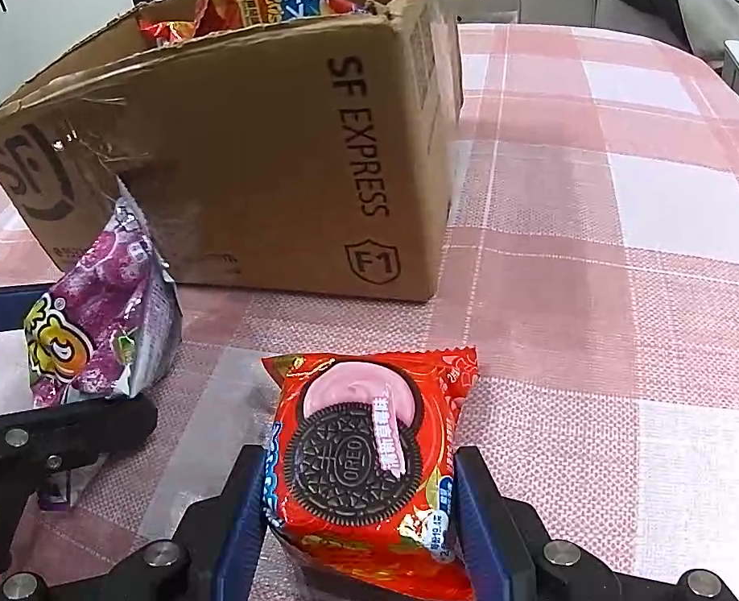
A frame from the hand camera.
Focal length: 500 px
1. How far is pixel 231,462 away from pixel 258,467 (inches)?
approximately 2.6 in
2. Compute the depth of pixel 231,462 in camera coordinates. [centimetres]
approximately 16.5 cm
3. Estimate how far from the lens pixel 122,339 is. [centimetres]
approximately 15.5 cm
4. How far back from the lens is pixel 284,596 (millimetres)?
approximately 130 mm
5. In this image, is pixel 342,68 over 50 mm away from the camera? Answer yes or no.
yes
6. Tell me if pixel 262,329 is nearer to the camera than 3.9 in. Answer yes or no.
no
